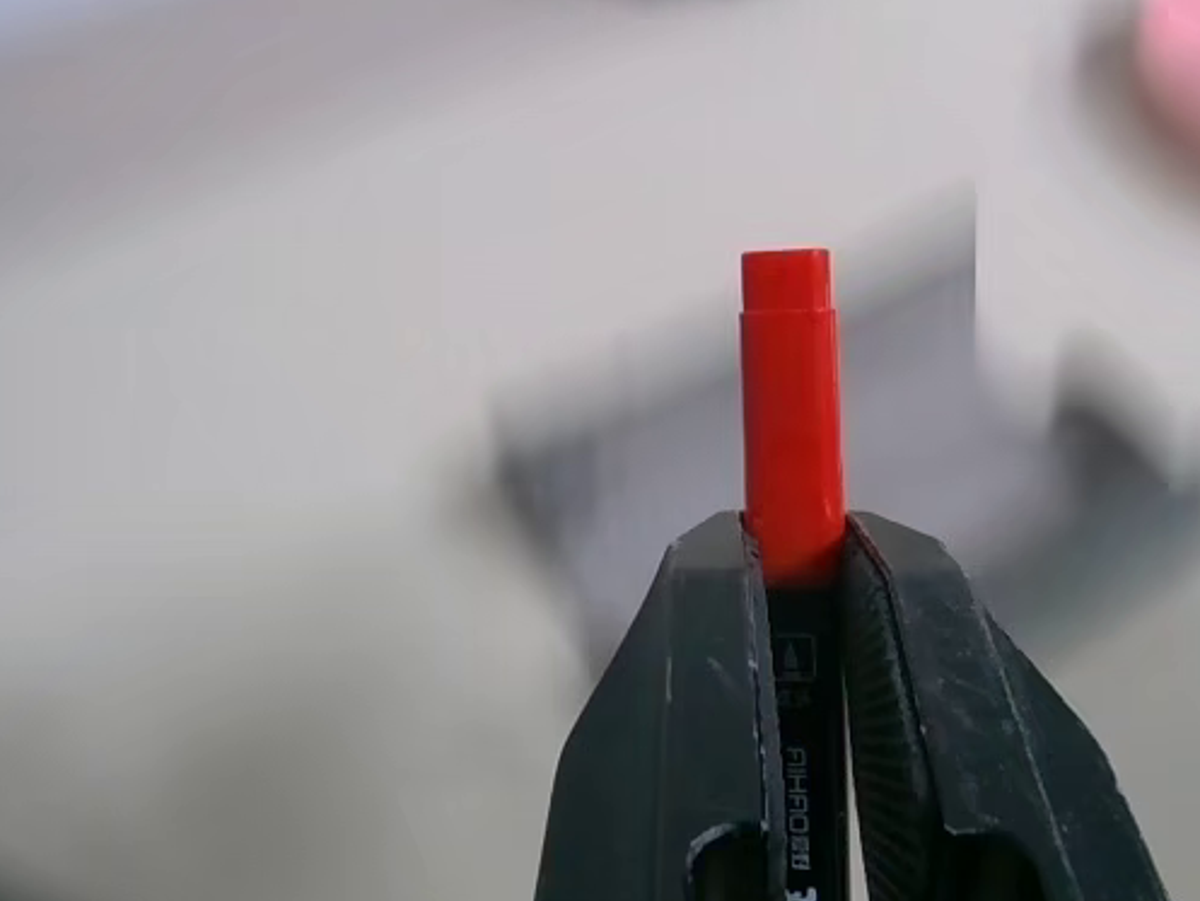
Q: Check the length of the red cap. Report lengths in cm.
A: about 3.4 cm
